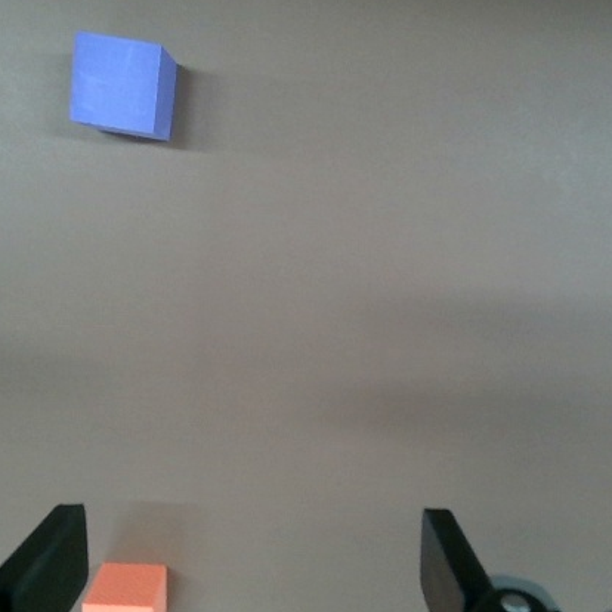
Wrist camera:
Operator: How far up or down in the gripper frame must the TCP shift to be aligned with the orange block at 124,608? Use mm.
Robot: 230 down
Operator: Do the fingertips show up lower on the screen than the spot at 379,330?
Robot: yes
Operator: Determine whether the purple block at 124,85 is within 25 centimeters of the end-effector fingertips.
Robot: no
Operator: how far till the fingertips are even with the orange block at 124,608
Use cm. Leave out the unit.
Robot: 30
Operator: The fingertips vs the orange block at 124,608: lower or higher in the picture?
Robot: higher
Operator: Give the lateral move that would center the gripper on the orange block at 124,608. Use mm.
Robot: 135 left
